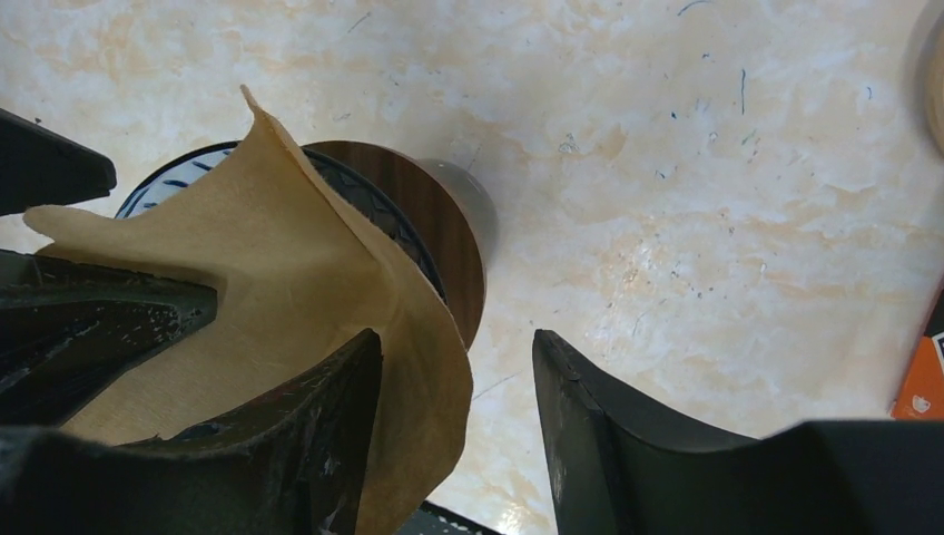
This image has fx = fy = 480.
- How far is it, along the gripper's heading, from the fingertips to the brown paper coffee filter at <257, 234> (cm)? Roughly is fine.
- Roughly 1 centimetre ahead of the tips.
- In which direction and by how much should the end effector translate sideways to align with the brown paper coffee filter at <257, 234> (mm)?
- Just about 53 millimetres left.
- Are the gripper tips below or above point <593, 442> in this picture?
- The gripper tips appear above point <593, 442> in the picture.
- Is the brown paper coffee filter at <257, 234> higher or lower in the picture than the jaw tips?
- In the picture, the brown paper coffee filter at <257, 234> appears higher than the jaw tips.
